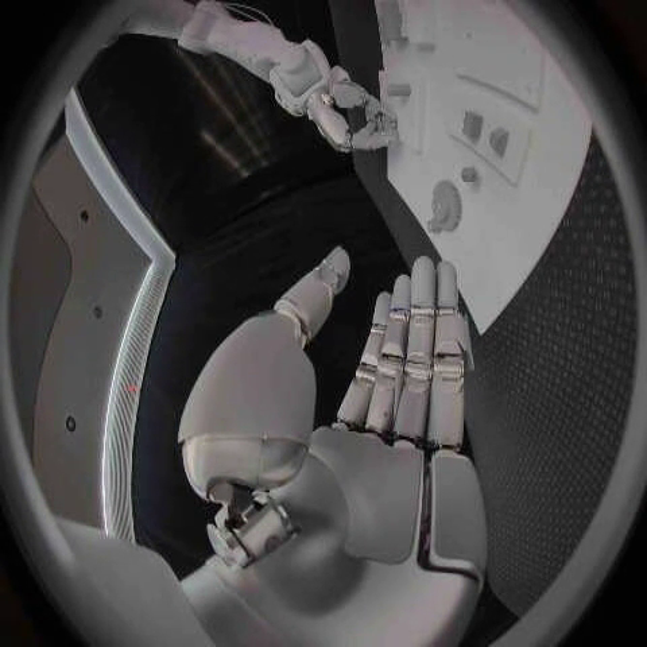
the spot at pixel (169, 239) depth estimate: 1.53 m
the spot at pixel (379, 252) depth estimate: 1.03 m
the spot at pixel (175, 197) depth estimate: 1.21 m
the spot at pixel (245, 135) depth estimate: 0.99 m
